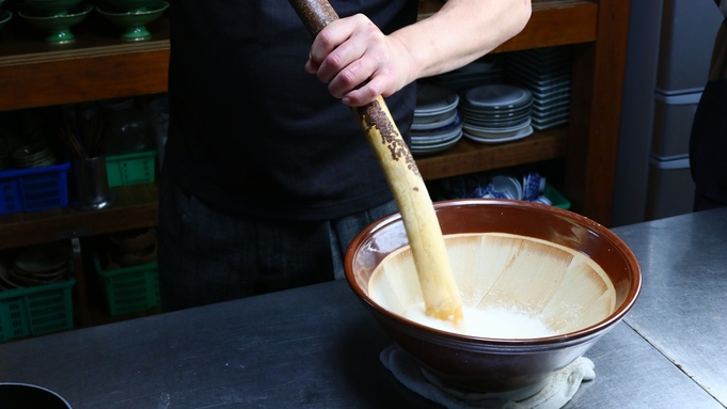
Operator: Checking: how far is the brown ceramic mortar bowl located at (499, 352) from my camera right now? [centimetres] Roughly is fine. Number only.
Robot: 142
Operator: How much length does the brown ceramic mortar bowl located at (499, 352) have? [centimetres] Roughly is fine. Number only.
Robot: 34
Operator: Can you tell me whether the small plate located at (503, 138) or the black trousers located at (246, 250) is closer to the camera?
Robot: black trousers
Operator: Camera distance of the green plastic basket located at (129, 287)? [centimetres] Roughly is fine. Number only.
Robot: 273
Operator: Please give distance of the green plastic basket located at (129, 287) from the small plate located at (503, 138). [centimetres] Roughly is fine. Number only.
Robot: 91
